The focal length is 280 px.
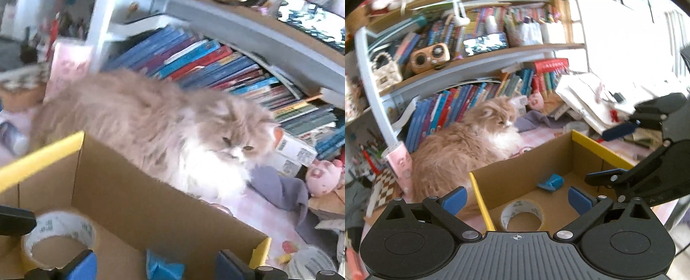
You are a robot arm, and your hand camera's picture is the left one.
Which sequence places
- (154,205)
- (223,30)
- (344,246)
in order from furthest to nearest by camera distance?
(223,30)
(344,246)
(154,205)

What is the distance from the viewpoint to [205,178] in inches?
18.17

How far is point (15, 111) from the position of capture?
1.727 feet

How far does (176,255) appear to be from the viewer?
303 mm

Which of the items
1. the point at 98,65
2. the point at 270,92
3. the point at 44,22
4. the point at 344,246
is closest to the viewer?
the point at 344,246

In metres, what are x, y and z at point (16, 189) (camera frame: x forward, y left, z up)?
(0.241, 0.150, -0.043)

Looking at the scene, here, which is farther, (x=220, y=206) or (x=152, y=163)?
(x=220, y=206)

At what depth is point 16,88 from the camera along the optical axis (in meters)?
0.524

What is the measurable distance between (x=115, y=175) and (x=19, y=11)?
83.1cm

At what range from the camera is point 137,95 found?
1.472 feet

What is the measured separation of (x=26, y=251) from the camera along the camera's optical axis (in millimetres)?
239

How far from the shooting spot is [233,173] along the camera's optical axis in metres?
0.487

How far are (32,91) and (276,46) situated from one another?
0.602 m

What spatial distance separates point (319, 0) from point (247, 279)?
23.99 inches

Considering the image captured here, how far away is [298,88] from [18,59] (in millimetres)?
705

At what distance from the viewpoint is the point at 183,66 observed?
0.664m

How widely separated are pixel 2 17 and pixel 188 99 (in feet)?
3.236

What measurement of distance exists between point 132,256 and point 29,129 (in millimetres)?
290

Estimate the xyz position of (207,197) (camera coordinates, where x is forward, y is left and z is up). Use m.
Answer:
(0.467, -0.060, -0.095)

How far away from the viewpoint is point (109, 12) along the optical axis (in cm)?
61.3

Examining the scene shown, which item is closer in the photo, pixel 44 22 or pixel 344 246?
pixel 344 246

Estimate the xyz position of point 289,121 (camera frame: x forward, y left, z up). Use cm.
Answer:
(58.9, -25.6, 4.6)
